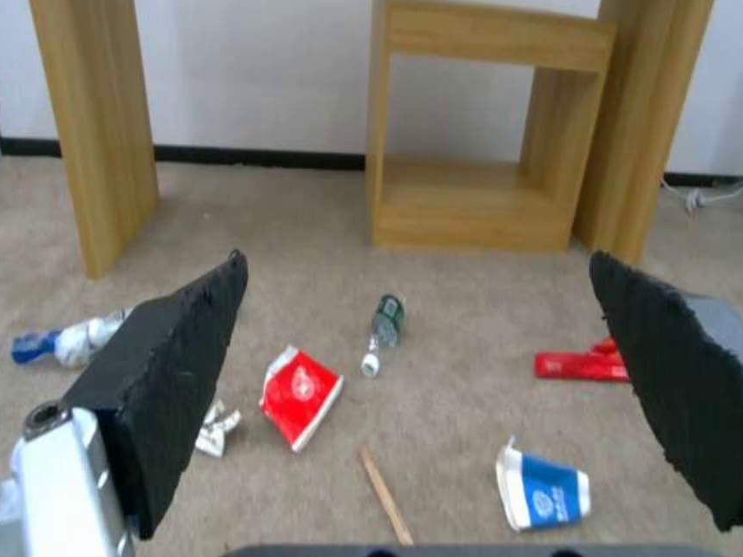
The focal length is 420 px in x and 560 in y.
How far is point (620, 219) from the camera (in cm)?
111.0
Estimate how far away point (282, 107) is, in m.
1.462
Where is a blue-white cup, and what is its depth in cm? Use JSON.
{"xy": [542, 497], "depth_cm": 59.5}
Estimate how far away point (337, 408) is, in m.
0.725
